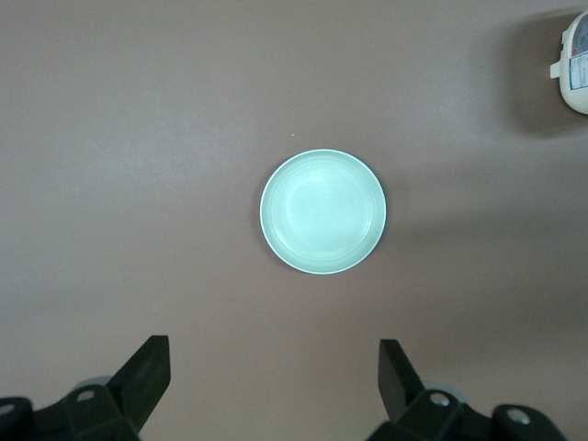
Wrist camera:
- Estimate, in the real 3D scene, the distance from the point at (321, 37) to the point at (488, 221). (in millimetres)
= 370
- distance camera the point at (16, 236)
(in millimetres)
= 568
- Depth estimate for the point at (321, 37), please. (in millimetres)
= 510
- Compute the norm of the vector from the point at (160, 107) to the point at (16, 236). (in millimetres)
= 315
- What's the depth of the point at (569, 215) in this frame, in millimetres?
= 534
